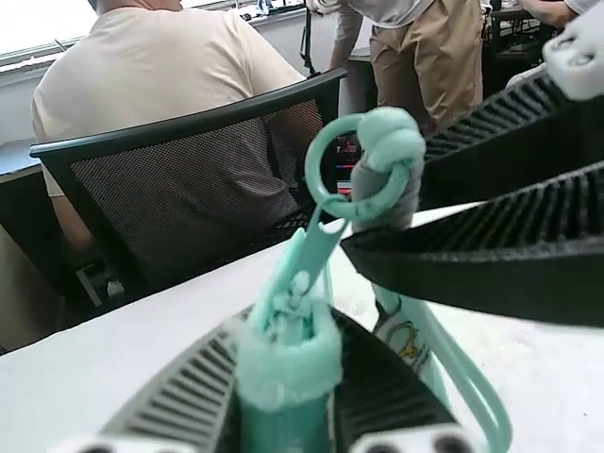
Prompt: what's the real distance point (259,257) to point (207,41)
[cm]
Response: Just about 45.7 cm.

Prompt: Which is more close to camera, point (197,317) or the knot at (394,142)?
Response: The knot at (394,142).

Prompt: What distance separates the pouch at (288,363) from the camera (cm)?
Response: The pouch at (288,363) sits about 10.0 cm away.

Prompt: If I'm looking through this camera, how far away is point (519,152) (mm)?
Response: It's 118 mm away.

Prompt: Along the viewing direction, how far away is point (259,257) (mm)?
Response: Around 569 mm.

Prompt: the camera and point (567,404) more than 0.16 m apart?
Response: Yes.

